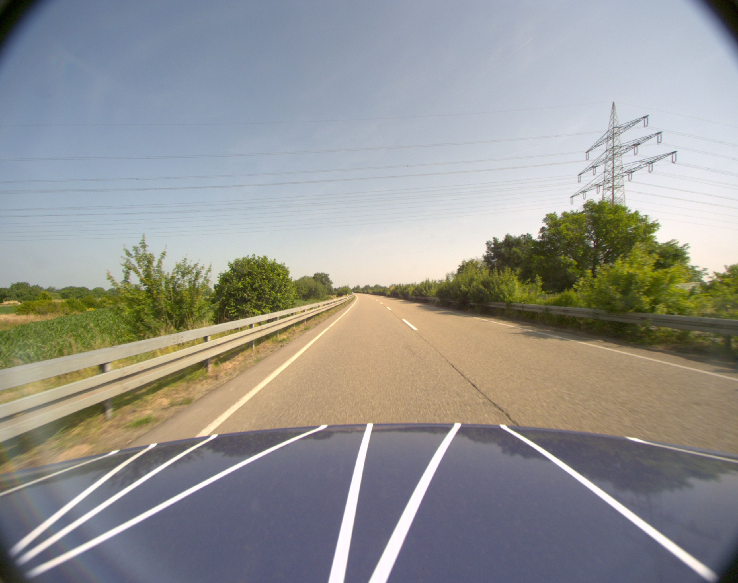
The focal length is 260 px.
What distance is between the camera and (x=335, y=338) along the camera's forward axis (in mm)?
9613

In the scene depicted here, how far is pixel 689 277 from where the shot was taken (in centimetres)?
627

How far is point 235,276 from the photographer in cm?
1277

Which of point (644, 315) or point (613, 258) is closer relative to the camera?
point (644, 315)

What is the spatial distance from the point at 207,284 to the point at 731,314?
48.7ft

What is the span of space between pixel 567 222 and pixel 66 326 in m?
65.4

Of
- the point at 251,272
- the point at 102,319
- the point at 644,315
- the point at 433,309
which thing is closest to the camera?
the point at 644,315

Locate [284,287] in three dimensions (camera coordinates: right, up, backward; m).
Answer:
(-4.74, 0.35, -14.32)

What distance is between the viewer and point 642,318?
6.80 metres

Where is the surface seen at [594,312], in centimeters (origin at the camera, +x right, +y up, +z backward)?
(691, -55, -799)

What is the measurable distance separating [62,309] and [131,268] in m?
40.2

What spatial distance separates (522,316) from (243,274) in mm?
13625

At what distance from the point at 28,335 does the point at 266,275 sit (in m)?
17.4

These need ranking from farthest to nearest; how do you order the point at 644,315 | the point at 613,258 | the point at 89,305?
the point at 89,305 → the point at 613,258 → the point at 644,315

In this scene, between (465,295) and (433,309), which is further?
(433,309)

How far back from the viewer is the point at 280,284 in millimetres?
13255

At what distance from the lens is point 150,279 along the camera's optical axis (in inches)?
357

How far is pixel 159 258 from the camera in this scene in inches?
361

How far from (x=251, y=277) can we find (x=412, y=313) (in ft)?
35.1

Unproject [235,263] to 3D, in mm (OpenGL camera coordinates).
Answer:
(-6941, 1571, -13360)

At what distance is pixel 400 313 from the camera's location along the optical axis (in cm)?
1919

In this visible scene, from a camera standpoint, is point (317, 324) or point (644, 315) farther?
point (317, 324)

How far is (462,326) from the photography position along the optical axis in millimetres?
11227
